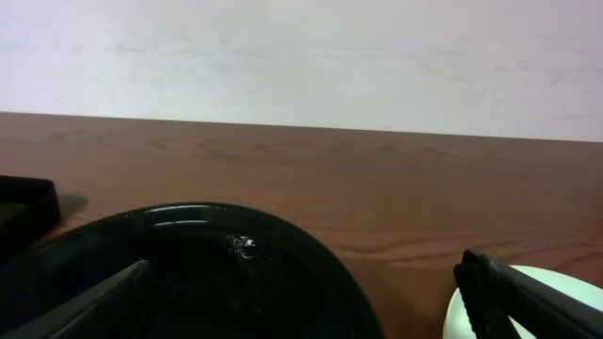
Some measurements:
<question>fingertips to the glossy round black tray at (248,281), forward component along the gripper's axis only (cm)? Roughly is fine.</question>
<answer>Roughly 14cm</answer>
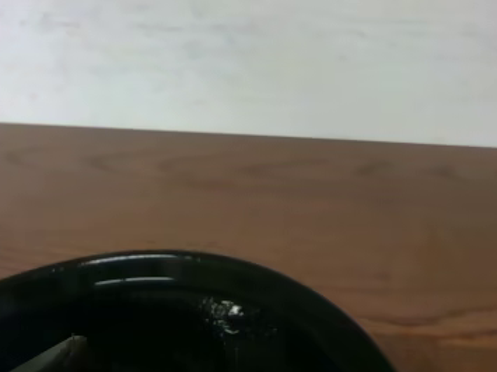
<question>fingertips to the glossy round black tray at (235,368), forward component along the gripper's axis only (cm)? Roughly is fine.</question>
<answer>Roughly 14cm</answer>
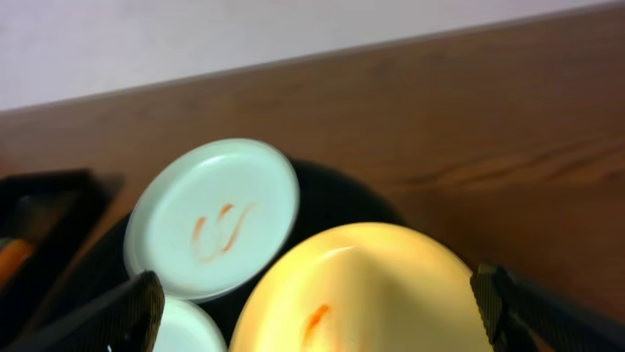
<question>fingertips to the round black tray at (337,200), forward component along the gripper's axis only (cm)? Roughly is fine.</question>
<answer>Roughly 21cm</answer>
